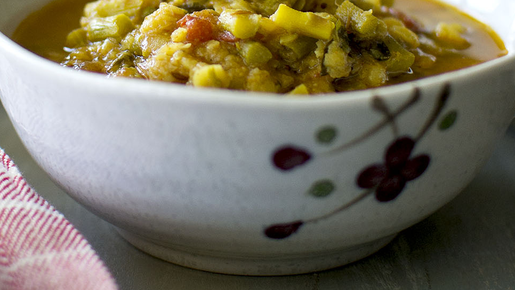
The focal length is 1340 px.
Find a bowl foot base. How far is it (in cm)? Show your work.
Pixel: (259, 261)
Edge pixels: (119, 232), (384, 245)
Apparent span = √((384 − 119)² + (245 − 232)²) = 265 px
True span ≈ 6.7 cm
Depth = focal length × true span ÷ apparent span = 1340 × 6.7 ÷ 265 = 33.9 cm
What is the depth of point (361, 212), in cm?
31.9
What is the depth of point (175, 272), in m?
0.345
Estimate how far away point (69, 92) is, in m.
0.312
